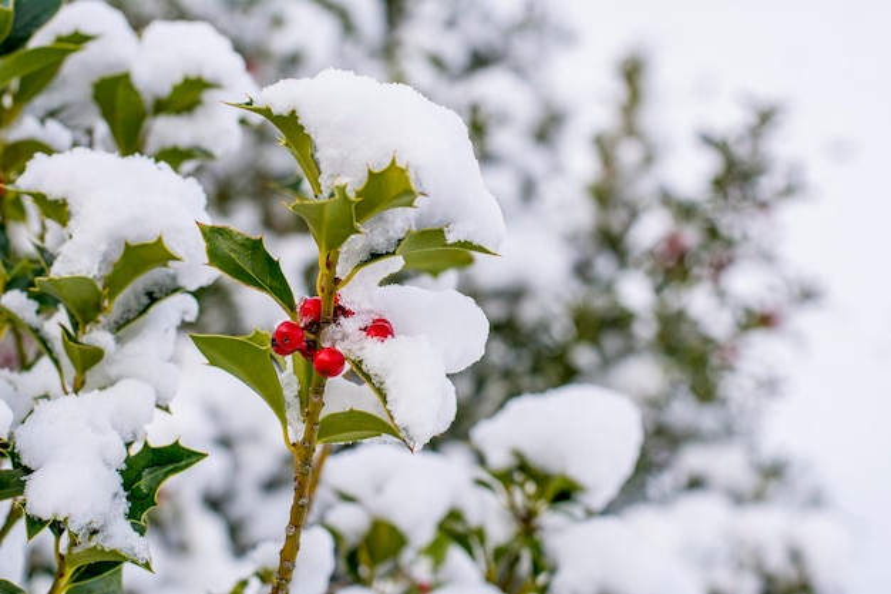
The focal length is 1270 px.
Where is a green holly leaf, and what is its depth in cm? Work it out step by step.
Position in the image: (431, 252)
Opposite edges: (356, 267), (494, 252)
Size in pixels = sqrt((494 - 356)^2 + (267 - 252)^2) = 139 px
Actual size ≈ 4.3 cm
Depth = focal length * actual size / size in pixels = 1270 * 4.3 / 139 = 39.3 cm
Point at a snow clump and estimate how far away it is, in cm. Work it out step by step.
Position in the image: (390, 141)
Opposite edges: (279, 81), (501, 238)
Size in pixels = sqrt((501 - 279)^2 + (238 - 81)^2) = 272 px
Actual size ≈ 7.9 cm
Depth = focal length * actual size / size in pixels = 1270 * 7.9 / 272 = 36.9 cm
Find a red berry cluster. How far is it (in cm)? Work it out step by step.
Position in the image: (310, 328)
Opposite edges: (272, 339), (392, 331)
Size in pixels = sqrt((392 - 272)^2 + (339 - 331)^2) = 120 px
Actual size ≈ 3.5 cm
Depth = focal length * actual size / size in pixels = 1270 * 3.5 / 120 = 37.0 cm
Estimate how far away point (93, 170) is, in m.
0.464
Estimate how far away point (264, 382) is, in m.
0.389
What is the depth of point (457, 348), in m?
0.389
